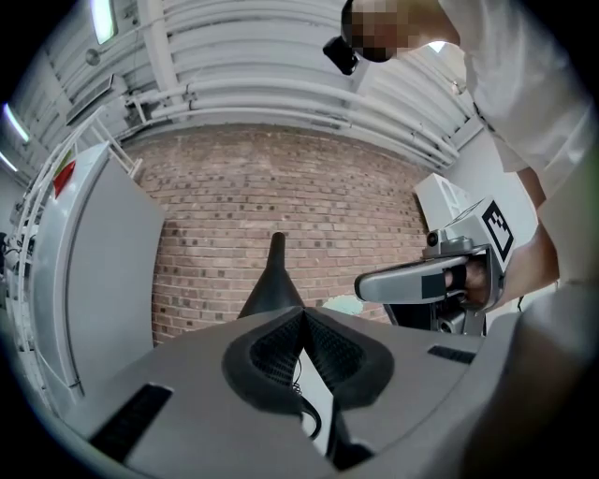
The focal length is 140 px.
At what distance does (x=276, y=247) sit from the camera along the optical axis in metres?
0.378

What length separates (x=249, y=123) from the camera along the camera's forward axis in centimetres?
112.5

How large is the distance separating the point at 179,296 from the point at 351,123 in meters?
1.973

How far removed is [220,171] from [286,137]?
0.669 metres

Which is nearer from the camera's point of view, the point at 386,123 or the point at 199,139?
the point at 199,139

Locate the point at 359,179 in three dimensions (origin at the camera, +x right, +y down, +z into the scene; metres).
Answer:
(0.511, -0.508, 1.124)

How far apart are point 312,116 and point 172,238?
149.1 cm

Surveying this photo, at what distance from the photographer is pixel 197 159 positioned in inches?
35.19

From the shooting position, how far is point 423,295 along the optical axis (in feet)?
0.296

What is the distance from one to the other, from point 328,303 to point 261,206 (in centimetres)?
69.4

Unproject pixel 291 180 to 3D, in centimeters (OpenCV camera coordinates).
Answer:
(-6.9, -41.7, 97.9)

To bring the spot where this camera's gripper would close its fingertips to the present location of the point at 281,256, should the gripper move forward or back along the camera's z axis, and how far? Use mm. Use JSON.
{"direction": "forward", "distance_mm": 243}

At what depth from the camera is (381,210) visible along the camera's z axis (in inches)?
41.66

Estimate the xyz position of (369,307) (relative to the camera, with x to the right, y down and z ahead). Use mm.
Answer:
(435, 448, 795)

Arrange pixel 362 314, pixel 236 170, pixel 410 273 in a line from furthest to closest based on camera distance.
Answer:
pixel 236 170 → pixel 362 314 → pixel 410 273

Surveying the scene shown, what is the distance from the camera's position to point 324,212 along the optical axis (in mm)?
942

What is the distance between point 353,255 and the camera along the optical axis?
0.884 m

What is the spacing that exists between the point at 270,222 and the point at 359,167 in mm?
977

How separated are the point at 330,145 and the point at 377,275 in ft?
4.747

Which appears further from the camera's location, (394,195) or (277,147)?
(394,195)

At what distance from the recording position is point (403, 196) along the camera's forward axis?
119.0 centimetres

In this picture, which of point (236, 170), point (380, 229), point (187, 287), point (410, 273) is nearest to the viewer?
point (410, 273)

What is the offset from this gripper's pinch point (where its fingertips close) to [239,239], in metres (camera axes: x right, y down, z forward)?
(-0.368, -0.038, 0.669)

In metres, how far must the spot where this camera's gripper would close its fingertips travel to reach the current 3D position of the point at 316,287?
0.716

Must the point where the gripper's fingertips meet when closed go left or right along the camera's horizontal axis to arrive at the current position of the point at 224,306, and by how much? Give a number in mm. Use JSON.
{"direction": "left", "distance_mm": 419}

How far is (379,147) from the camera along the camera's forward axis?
4.606ft

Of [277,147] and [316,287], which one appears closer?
[316,287]
